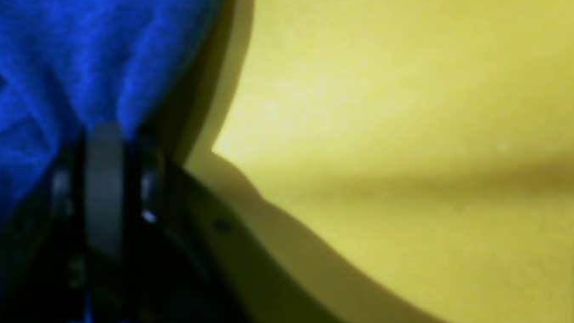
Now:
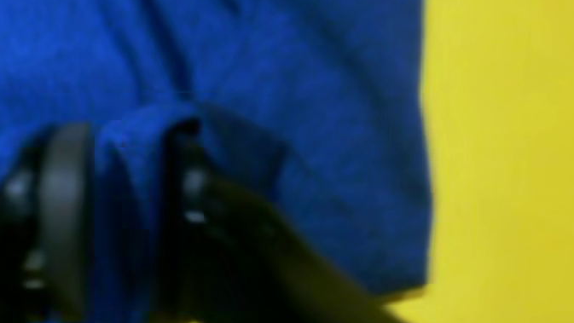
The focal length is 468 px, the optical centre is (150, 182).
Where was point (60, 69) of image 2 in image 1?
out of view
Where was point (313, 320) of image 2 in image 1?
on the gripper
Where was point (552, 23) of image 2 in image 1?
out of view
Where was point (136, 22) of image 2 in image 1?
out of view
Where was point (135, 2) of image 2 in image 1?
out of view
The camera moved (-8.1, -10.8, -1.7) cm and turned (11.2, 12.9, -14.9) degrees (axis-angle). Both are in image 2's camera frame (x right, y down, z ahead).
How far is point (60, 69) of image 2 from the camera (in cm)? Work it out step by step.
Match in image 1: out of view, so can't triangulate
Depth ≈ 15.4 cm
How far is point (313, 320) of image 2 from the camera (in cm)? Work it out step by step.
Match in image 1: it moves with the camera, so can't triangulate
Depth ≈ 6.2 cm
